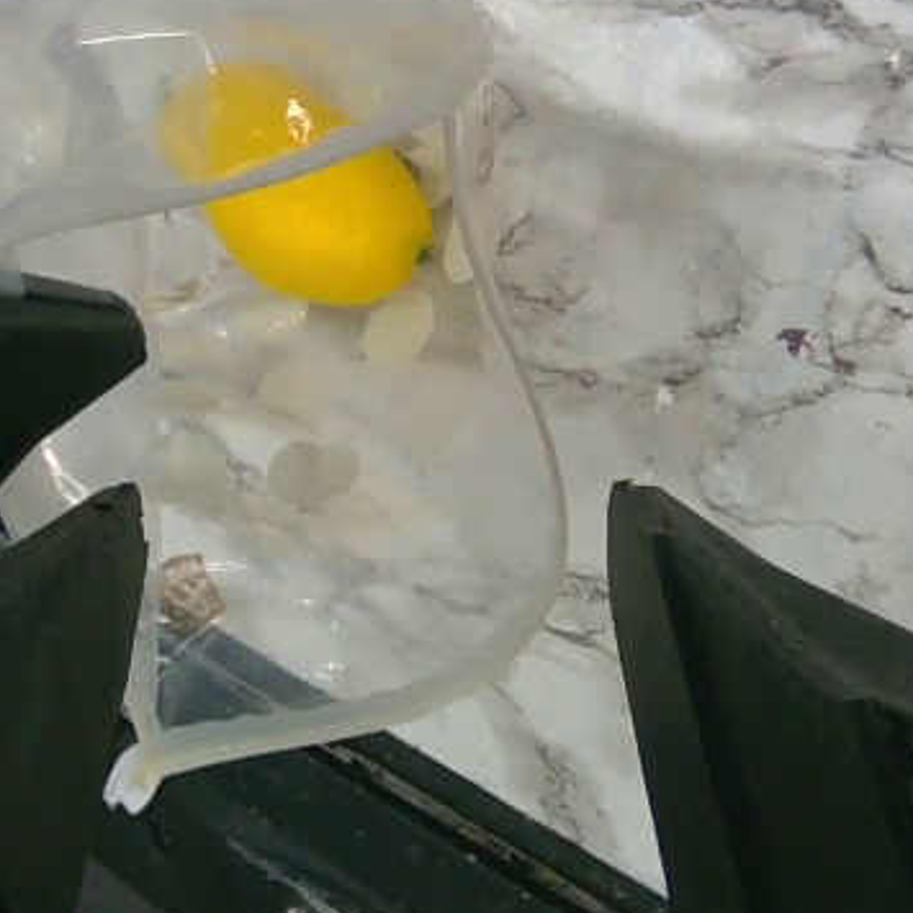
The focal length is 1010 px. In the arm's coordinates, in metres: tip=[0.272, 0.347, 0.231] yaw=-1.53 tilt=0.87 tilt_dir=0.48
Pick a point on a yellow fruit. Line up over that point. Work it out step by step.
Yellow fruit: pixel (340, 232)
Spot straight below the gripper: (692, 377)
Error right in the image ≈ -0.098 m
Error up in the image ≈ 0.049 m
Image right, in the arm's axes = (cos(yaw), sin(yaw)) = (cos(-1.53), sin(-1.53)) = (0.041, -0.999)
Image up, in the arm's axes = (-sin(yaw), cos(yaw)) = (0.999, 0.041)
Move = error right · image right + error up · image up = -0.098 · (0.041, -0.999) + 0.049 · (0.999, 0.041) = (0.045, 0.100) m
Goal = tip + move = (0.272, 0.347) + (0.045, 0.100) = (0.317, 0.447) m
Length of the move = √(0.045² + 0.100²) = 0.110 m
Lined up to begin with (within 0.02 m)? 0.110 ≥ 0.02, so no
